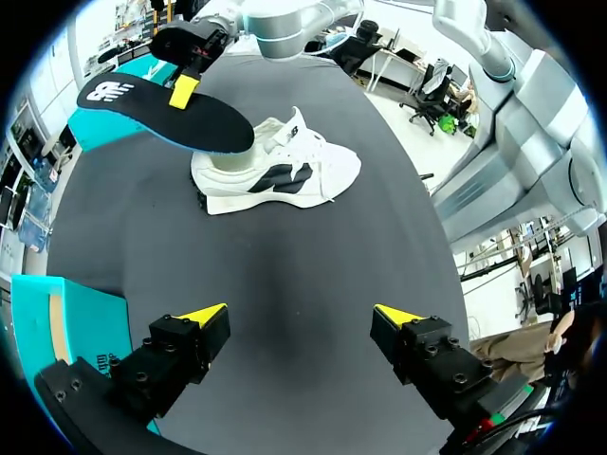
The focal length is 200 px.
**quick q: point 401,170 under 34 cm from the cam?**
No.

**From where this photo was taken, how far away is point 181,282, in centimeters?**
24.6 cm.

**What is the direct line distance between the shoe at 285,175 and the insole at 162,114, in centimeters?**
18.5 cm.

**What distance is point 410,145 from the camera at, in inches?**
75.0 in.

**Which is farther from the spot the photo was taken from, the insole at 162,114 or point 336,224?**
Point 336,224.

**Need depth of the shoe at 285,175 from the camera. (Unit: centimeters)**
27.5 cm.

